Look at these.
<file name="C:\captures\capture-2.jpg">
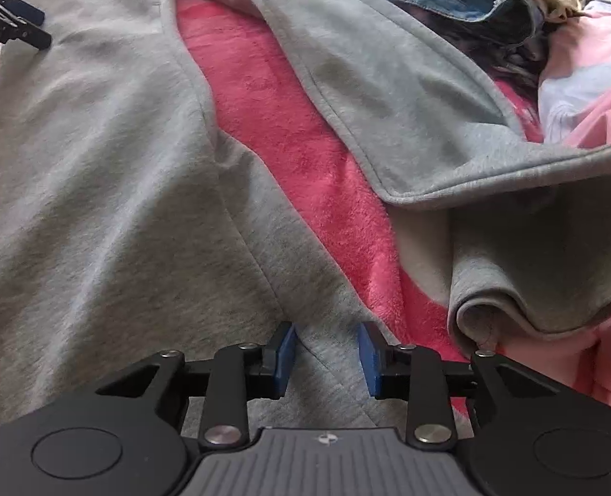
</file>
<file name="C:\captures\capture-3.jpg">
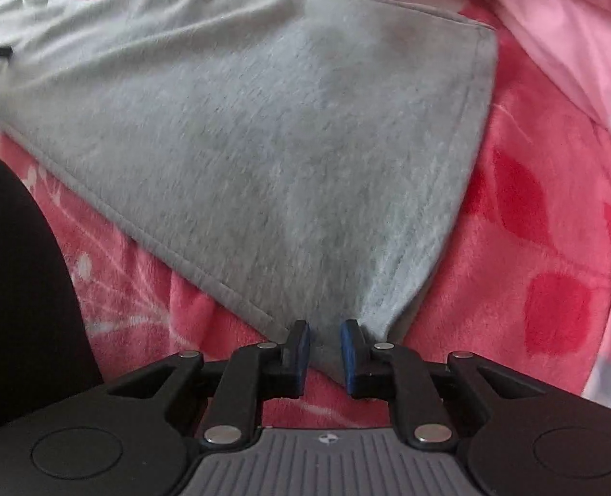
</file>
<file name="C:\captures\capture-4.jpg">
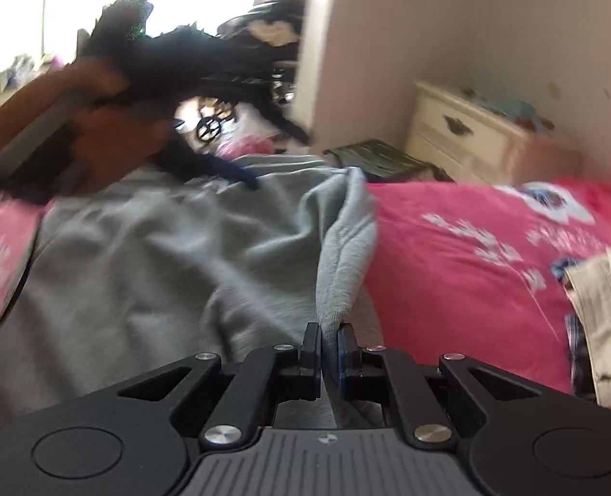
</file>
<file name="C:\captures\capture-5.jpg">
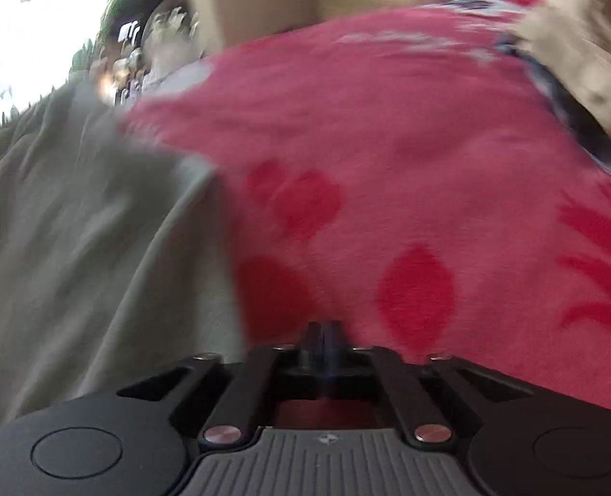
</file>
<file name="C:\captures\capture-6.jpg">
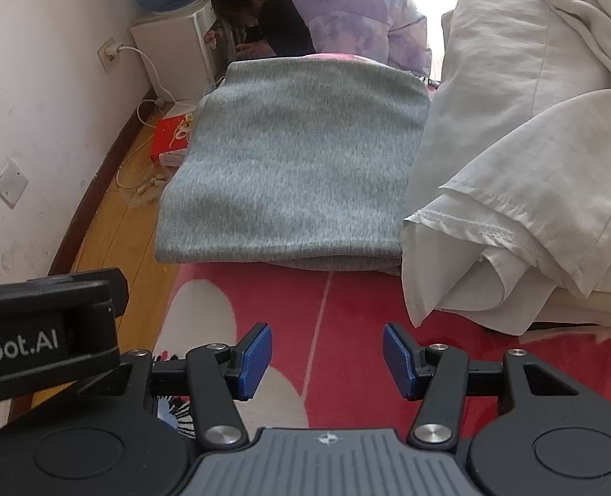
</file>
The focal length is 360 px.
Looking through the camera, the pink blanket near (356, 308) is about 27.0 cm away.
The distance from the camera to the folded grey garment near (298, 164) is 29.0 cm.
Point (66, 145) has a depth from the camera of 78.6 cm.
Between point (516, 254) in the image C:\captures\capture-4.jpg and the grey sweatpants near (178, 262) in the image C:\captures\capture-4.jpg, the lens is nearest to the grey sweatpants near (178, 262) in the image C:\captures\capture-4.jpg.
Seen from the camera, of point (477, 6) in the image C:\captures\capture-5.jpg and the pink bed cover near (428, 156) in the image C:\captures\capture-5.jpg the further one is point (477, 6) in the image C:\captures\capture-5.jpg.
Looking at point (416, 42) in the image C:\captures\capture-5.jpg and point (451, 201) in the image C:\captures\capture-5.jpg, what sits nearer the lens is point (451, 201) in the image C:\captures\capture-5.jpg.
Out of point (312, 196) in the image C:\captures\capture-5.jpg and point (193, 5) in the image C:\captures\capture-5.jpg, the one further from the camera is point (193, 5) in the image C:\captures\capture-5.jpg.
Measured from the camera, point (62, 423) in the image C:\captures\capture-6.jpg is 5.3 cm away.
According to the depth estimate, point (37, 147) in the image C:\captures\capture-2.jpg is 18.2 cm from the camera.
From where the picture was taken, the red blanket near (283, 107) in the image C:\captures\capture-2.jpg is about 23.8 cm away.
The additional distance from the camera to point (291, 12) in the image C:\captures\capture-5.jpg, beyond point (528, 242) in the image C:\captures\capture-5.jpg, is 99.0 cm.
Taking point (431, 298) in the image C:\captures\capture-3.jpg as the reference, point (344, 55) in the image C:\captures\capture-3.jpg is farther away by 3.9 cm.
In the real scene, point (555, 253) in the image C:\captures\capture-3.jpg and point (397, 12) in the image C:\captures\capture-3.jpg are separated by 19.0 cm, point to point.
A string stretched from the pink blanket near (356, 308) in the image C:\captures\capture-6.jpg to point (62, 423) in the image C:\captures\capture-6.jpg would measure 23.4 cm.
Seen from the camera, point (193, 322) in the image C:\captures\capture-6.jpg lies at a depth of 28.2 cm.
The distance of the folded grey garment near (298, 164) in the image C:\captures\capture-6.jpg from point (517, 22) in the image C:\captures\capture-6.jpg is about 21.1 cm.
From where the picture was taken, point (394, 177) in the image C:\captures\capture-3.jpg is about 17.4 cm away.
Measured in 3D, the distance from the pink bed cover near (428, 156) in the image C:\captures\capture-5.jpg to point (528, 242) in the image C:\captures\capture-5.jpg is 8.5 cm.
